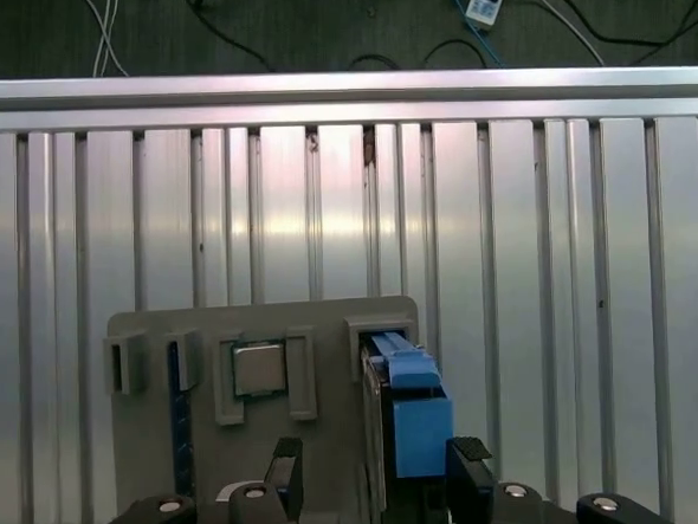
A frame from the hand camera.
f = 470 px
[INFO] lens-to-disk @ 407,413 distance: 160 millimeters
[INFO] camera depth of the spot at pixel 640,39: 1229 millimeters
[INFO] 3D distance between the disk @ 407,413 and the spot at pixel 640,39: 1444 millimeters
